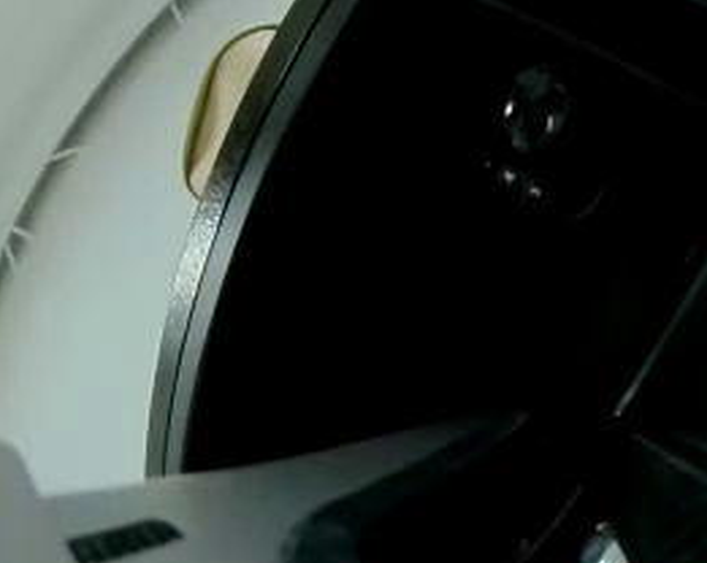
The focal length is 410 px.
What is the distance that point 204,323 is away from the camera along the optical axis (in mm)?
203

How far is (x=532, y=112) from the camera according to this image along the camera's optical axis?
133mm

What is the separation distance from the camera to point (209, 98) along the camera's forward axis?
20.8cm

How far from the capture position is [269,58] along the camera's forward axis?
165 millimetres

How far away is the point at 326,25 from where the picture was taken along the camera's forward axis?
0.147m

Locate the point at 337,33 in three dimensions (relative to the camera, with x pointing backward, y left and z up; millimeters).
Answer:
(-145, 13, 90)

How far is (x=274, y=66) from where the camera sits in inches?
6.41

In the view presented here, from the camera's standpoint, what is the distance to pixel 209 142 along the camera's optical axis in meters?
0.217

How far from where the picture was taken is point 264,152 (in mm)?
169

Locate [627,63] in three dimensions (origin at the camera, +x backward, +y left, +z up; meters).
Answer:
(-0.094, -0.078, 0.068)

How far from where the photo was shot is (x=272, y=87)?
164 millimetres
